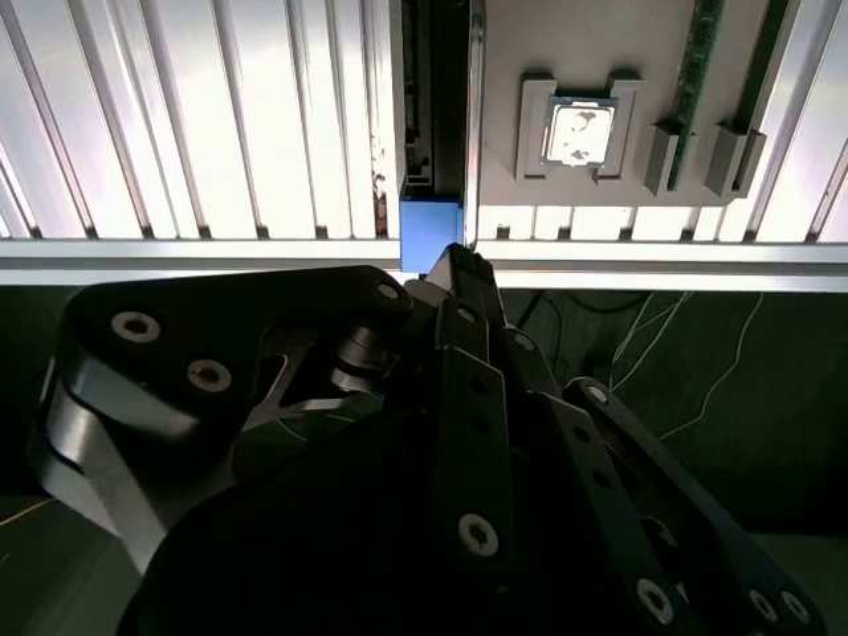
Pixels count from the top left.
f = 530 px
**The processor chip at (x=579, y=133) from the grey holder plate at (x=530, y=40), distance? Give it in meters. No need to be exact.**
0.06 meters

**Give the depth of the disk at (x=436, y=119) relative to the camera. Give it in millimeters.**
158 millimeters

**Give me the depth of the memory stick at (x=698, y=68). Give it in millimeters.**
260 millimeters

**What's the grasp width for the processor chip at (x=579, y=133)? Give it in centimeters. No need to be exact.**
3 centimeters

